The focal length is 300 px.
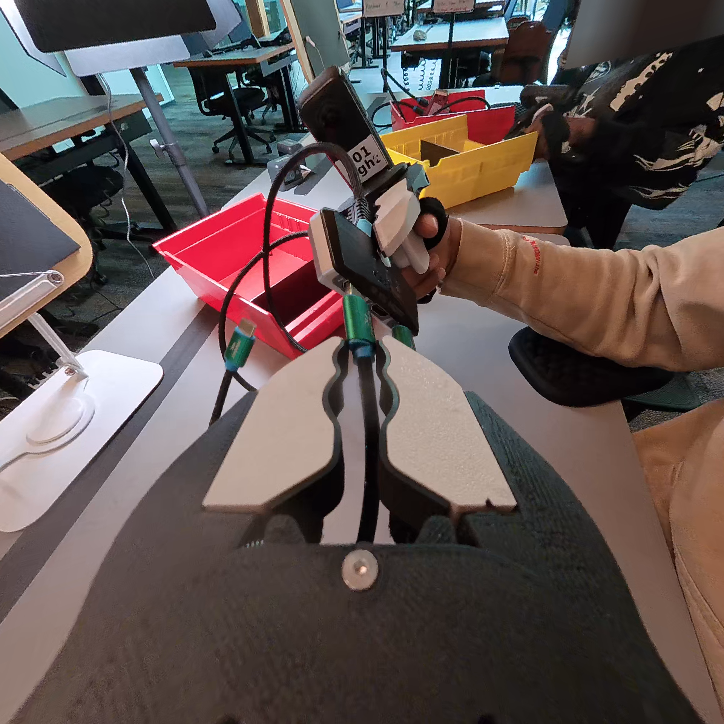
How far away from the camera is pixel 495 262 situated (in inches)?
12.14

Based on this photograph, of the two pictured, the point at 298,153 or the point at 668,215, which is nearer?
the point at 298,153

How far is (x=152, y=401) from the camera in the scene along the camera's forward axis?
16.01 inches

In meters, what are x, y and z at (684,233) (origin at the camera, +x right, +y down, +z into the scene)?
(1.848, -0.736, 1.742)

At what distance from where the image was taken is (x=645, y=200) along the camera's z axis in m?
0.776

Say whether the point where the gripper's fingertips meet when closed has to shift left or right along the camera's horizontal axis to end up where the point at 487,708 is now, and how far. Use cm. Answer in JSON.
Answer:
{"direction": "right", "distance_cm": 1.6}

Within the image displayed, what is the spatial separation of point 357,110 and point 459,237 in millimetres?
142

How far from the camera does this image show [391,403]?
9.4cm

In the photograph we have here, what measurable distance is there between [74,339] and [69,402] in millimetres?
1610

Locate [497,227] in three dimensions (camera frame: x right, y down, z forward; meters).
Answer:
(0.266, -0.265, 0.596)

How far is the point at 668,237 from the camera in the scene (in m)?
1.731

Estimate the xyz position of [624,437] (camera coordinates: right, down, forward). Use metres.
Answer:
(0.282, 0.081, 0.327)

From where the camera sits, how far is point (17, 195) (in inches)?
12.17

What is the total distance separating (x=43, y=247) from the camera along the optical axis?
32.0 cm

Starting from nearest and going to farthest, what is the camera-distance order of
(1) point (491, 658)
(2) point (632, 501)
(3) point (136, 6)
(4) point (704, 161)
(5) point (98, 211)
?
(1) point (491, 658) → (2) point (632, 501) → (3) point (136, 6) → (4) point (704, 161) → (5) point (98, 211)

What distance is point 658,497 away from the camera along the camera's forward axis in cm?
29.3

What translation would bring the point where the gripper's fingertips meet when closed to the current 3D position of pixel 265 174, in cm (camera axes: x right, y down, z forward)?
(-27.1, -51.7, 71.0)

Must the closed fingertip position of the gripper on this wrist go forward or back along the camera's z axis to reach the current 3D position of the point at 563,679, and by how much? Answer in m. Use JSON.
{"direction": "back", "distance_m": 0.105}

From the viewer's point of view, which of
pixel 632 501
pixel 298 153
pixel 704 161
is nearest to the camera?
pixel 298 153

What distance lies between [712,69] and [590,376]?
790 mm

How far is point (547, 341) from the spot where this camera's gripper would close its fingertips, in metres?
0.345

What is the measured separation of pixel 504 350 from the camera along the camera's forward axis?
415mm

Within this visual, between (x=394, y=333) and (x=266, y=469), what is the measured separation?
129 mm

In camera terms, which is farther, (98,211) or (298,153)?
(98,211)

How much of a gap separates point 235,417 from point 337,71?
261 mm

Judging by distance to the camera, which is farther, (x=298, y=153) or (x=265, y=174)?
(x=265, y=174)

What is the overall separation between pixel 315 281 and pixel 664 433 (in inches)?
18.60
